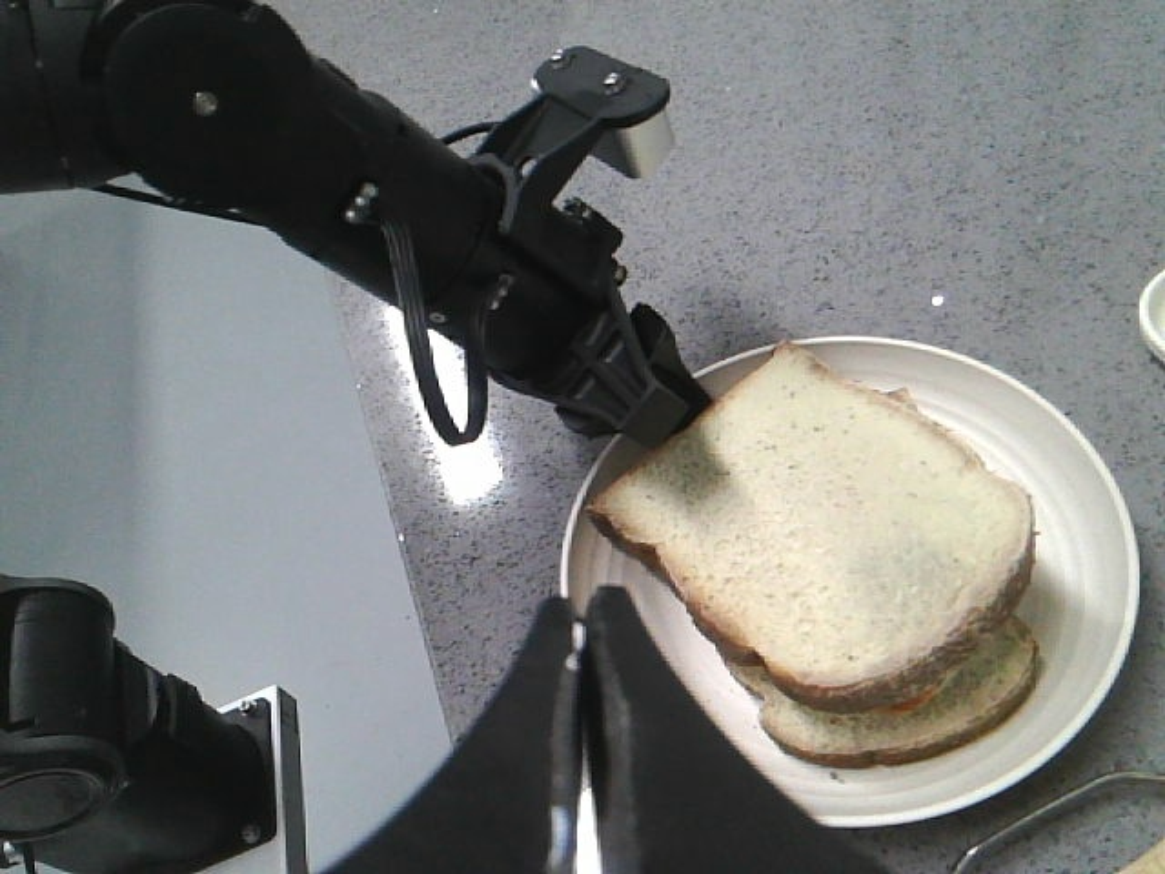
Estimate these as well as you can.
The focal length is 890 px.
1. Tell me the width of the sandwich at 830,536 in the real world. Answer in cm.
~14.6 centimeters
